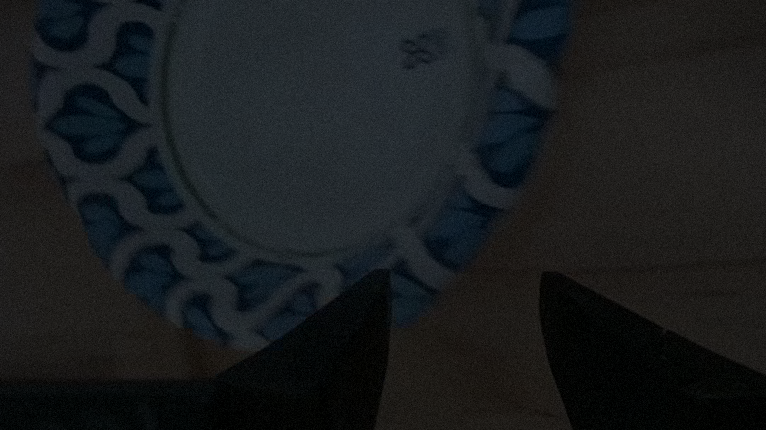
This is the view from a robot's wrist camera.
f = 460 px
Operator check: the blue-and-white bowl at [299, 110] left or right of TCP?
Left.

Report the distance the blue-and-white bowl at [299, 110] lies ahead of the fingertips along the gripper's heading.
8.0 cm.

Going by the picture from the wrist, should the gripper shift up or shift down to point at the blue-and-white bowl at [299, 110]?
Up.

